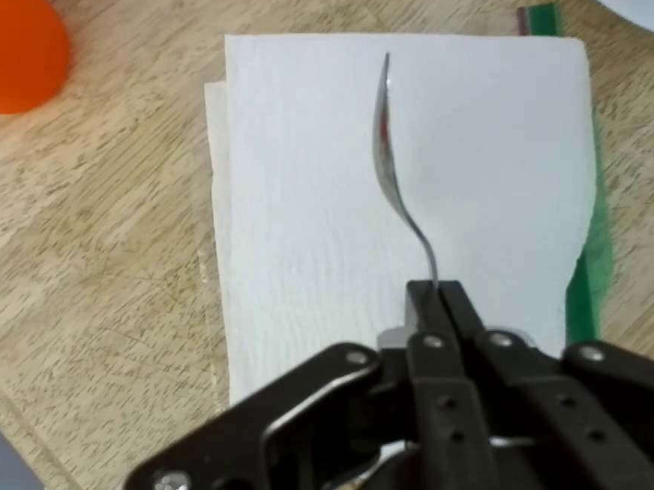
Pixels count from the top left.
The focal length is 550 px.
i need the depth for the silver spoon @ x=385, y=166
[metres] approx. 0.240 metres
Guess how far pixel x=322, y=146 is from the lens. [metres] approx. 0.242 metres
What distance is pixel x=166, y=433 from the camera at? [metres] approx. 0.252 metres
Give me the depth of pixel x=442, y=1. [metres] approx. 0.250 metres
